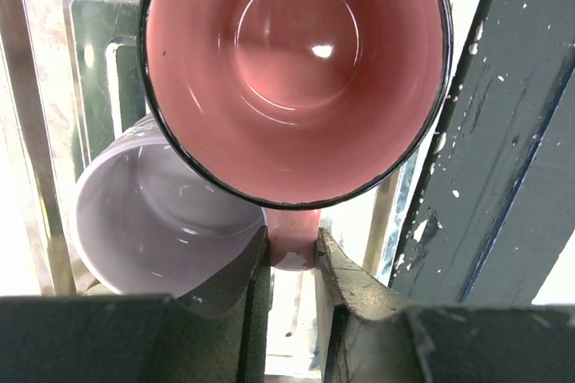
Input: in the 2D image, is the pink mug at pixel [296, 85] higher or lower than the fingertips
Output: higher
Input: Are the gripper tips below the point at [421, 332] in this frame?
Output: no
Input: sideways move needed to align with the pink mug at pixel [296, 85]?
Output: 1 millimetre right
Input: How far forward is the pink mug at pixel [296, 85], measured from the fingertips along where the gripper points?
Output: 49 millimetres
